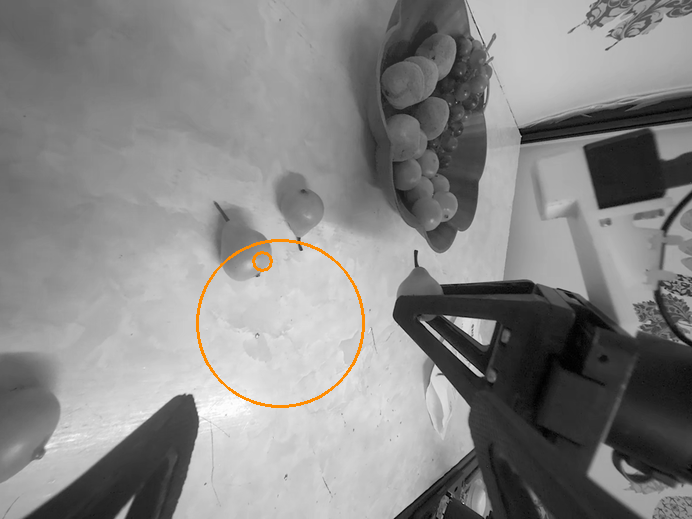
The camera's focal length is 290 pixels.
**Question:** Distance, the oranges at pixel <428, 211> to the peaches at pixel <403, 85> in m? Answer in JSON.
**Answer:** {"estimate_m": 0.115}

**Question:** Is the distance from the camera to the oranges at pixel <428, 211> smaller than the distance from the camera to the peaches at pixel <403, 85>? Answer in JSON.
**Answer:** {"estimate": false}

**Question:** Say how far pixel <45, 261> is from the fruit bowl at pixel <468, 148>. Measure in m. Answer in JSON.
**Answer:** {"estimate_m": 0.426}

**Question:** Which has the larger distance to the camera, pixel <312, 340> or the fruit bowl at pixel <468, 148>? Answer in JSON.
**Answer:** {"estimate": "fruit bowl at pixel <468, 148>"}

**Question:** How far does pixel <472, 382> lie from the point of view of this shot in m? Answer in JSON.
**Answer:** {"estimate_m": 0.162}

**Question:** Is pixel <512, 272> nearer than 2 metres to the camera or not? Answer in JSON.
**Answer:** {"estimate": true}

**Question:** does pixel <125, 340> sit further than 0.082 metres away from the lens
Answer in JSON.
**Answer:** {"estimate": true}

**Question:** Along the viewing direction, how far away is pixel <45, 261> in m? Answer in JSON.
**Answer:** {"estimate_m": 0.123}

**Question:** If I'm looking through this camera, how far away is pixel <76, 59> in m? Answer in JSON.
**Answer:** {"estimate_m": 0.123}

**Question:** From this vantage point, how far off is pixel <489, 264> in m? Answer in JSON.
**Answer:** {"estimate_m": 0.640}

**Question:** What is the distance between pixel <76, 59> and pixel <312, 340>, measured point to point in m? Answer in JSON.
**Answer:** {"estimate_m": 0.224}

